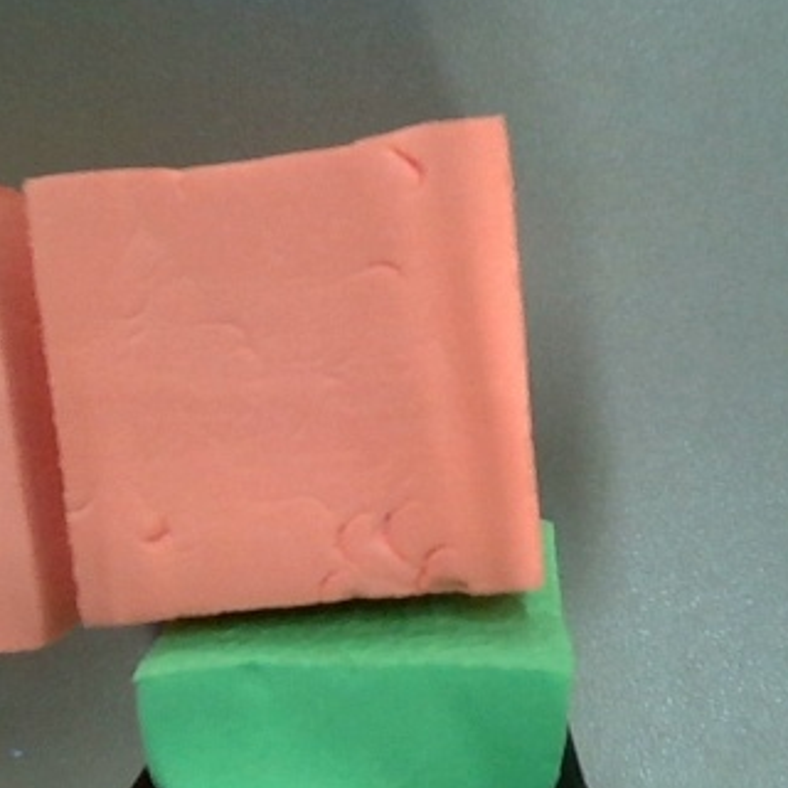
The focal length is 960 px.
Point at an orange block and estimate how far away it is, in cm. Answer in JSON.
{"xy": [289, 345], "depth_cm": 11.8}
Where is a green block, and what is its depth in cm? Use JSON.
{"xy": [355, 757], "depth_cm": 11.7}
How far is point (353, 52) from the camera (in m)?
0.17
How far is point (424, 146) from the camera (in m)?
0.12
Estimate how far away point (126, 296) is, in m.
0.12
